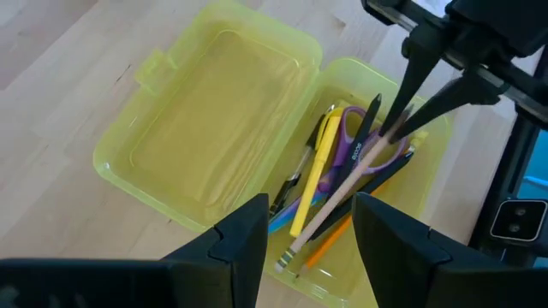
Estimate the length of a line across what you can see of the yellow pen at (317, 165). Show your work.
Real size ~ 13.5 cm
Edge pixels: (296, 236), (336, 108)
Size in the image = sqrt((336 - 296)**2 + (236 - 108)**2) = 134 px
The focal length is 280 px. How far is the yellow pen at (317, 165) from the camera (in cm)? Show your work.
Distance = focal length * real size / size in the image = 280 * 13.5 / 134 = 28.2 cm
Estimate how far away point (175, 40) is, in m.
0.30
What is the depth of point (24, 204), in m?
0.24
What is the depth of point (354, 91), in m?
0.31
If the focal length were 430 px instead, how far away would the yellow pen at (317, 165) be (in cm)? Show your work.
Distance = focal length * real size / size in the image = 430 * 13.5 / 134 = 43.3 cm
